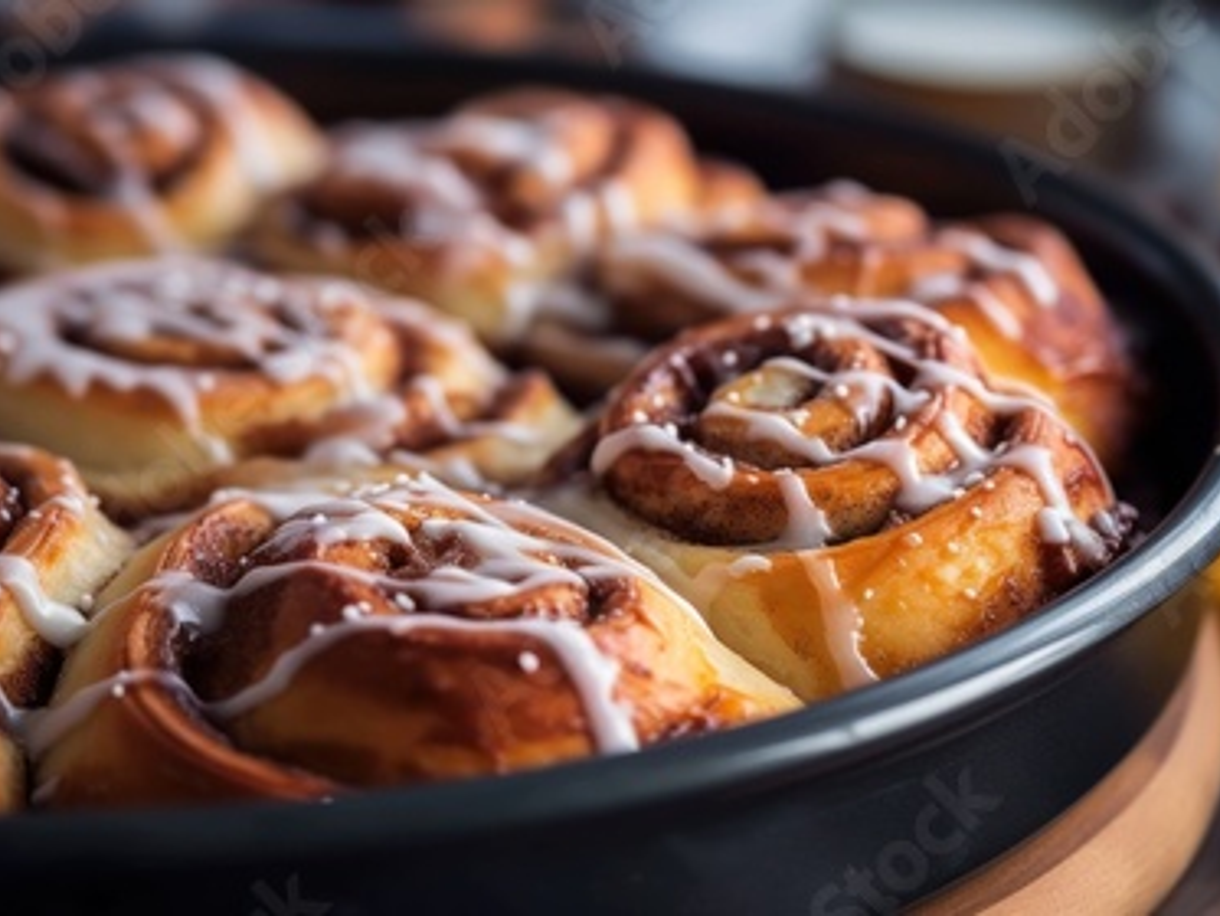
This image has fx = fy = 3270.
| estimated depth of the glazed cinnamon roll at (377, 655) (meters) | 0.34 |
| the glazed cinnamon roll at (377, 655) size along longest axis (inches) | 3 |
